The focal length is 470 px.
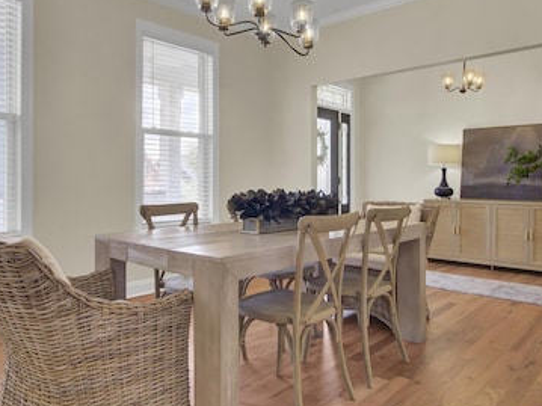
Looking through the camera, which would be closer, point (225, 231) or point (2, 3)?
point (225, 231)

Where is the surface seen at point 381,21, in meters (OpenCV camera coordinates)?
(1.03, -1.73, 4.54)

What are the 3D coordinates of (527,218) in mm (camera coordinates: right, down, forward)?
(2797, 164, 5381)

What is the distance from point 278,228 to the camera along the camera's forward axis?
253 cm

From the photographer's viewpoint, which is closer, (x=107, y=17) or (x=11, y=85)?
(x=11, y=85)

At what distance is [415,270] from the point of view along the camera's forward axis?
315 centimetres

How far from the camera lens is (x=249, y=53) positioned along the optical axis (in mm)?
5188

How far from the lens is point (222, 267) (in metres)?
1.69

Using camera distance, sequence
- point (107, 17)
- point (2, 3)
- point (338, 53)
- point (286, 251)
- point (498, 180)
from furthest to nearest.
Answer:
point (498, 180) → point (338, 53) → point (107, 17) → point (2, 3) → point (286, 251)

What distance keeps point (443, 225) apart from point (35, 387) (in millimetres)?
5348

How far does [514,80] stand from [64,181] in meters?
5.32

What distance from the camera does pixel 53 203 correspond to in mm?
3498

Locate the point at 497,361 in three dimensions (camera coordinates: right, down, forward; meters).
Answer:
(1.29, 0.91, 2.80)

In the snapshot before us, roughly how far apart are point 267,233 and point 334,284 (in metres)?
0.46

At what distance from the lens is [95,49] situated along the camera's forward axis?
373 cm

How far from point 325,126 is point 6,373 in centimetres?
556

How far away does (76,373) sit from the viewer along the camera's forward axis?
1447 mm

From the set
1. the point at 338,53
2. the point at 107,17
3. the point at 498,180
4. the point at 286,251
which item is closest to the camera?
the point at 286,251

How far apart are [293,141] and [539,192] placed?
9.59 feet

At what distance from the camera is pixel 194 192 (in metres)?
4.66

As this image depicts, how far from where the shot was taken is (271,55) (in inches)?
214

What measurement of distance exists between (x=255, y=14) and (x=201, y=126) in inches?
92.3

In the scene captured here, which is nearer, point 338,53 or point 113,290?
point 113,290
